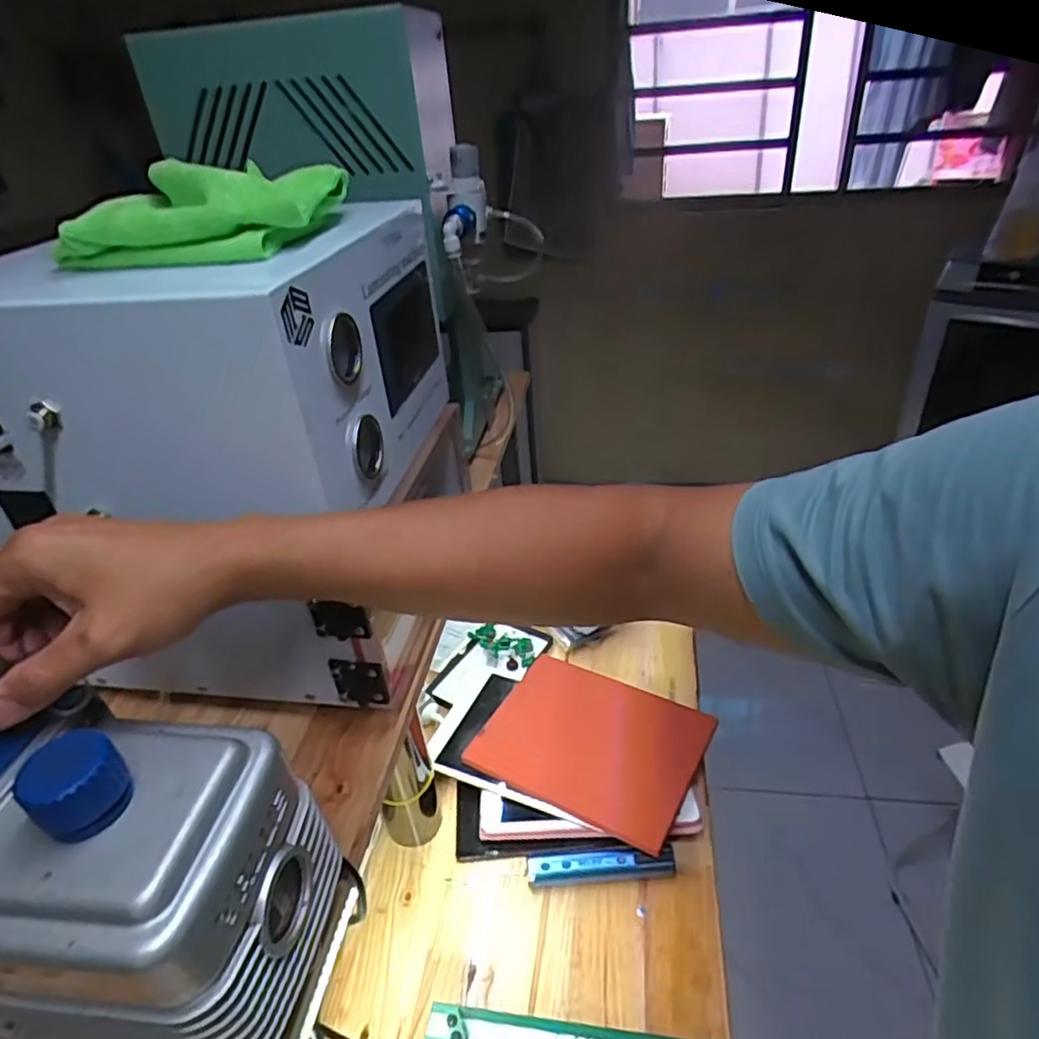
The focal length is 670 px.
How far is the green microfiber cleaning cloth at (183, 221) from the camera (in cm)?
43.0
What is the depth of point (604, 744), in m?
0.796
